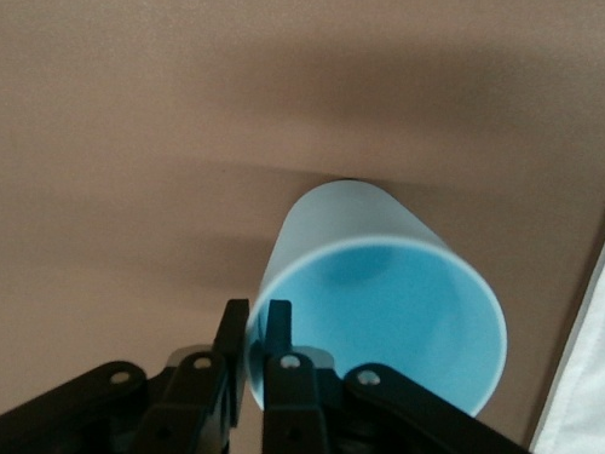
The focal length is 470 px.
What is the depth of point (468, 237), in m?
0.213
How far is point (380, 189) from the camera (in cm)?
20.9
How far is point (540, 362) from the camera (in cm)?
22.9
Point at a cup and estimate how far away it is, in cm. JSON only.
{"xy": [378, 291], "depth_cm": 21.7}
